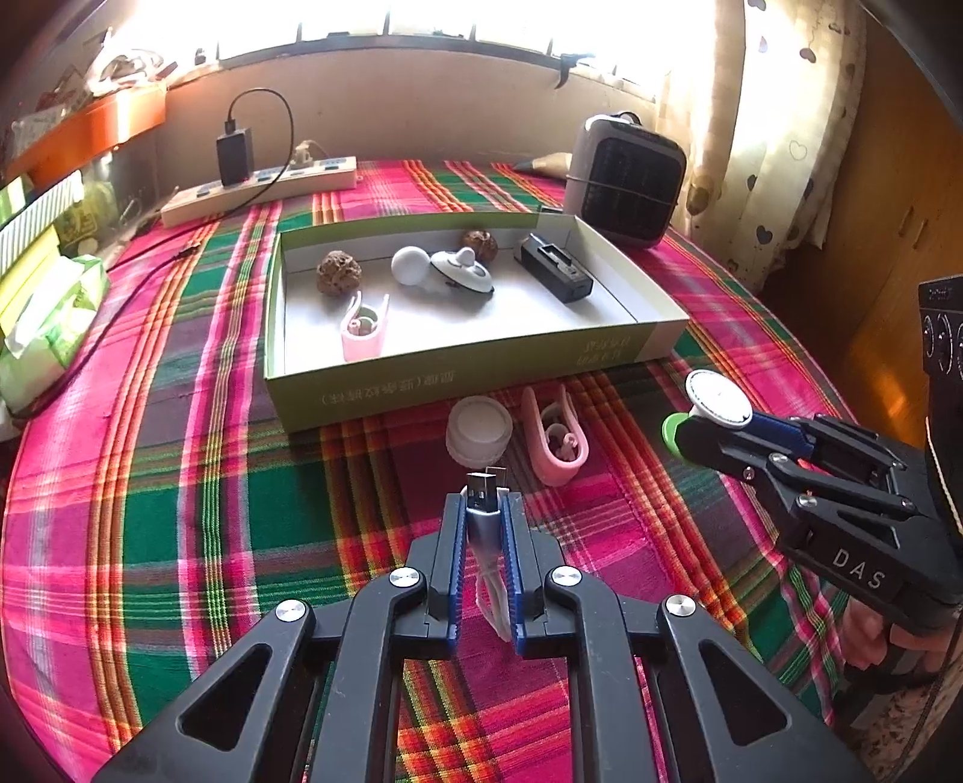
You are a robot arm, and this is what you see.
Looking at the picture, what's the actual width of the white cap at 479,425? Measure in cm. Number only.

2.7

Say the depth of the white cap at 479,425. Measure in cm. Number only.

15.4

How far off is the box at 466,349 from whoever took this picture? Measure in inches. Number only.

6.1

